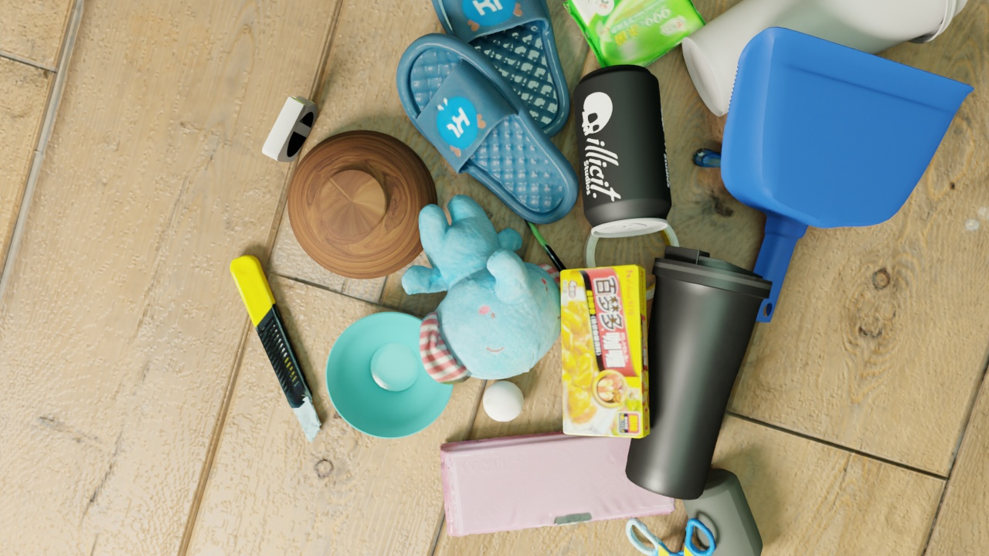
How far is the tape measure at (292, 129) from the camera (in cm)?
66.9
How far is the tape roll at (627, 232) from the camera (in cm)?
70.9
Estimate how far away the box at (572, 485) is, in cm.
71.4
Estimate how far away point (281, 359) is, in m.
0.69
